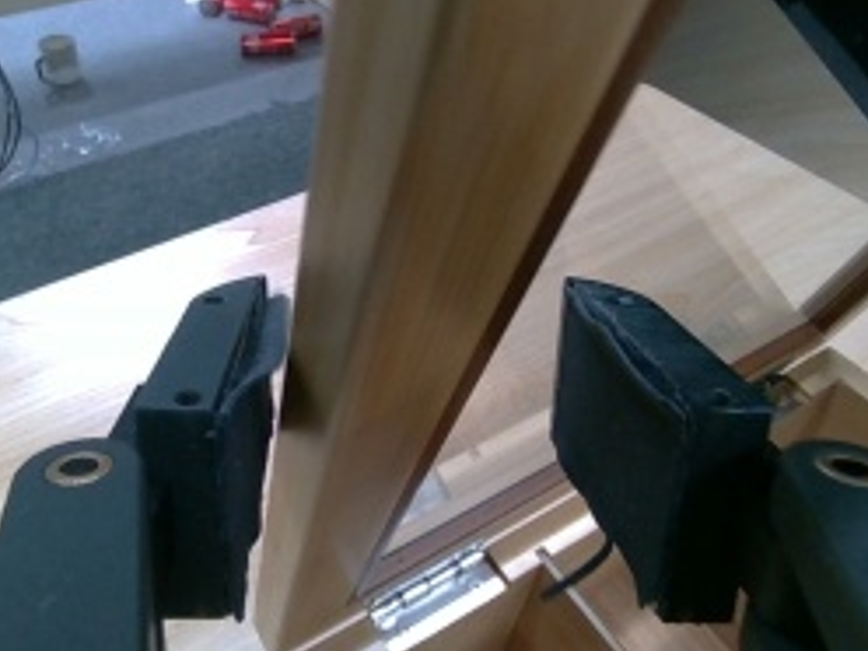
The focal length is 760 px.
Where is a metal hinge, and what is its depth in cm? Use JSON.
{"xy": [449, 589], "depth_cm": 21.1}
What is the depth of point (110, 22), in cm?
214.5
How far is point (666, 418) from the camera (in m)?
0.074
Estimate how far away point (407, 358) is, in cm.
7.9
